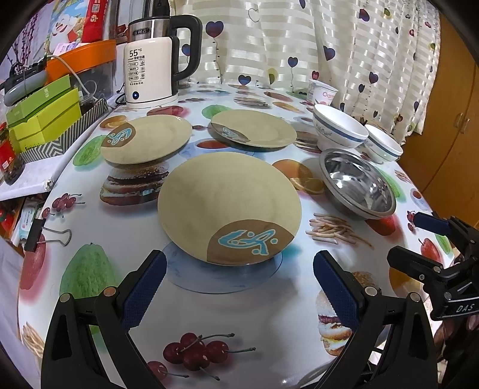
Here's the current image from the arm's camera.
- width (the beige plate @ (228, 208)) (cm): 15
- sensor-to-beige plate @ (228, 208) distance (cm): 19
